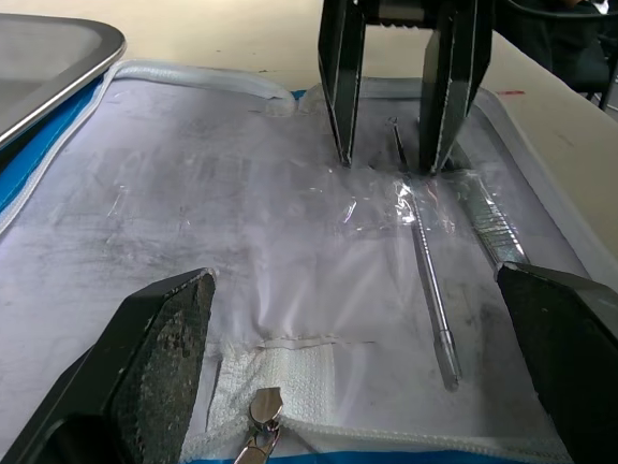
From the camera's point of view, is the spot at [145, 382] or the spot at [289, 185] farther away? spot at [289, 185]
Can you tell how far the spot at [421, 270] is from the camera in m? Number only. 0.11
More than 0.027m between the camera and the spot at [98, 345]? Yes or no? yes
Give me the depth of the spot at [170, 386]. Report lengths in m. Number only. 0.07
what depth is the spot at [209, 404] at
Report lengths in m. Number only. 0.09
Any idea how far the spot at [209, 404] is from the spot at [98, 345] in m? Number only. 0.03
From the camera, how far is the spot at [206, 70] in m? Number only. 0.19
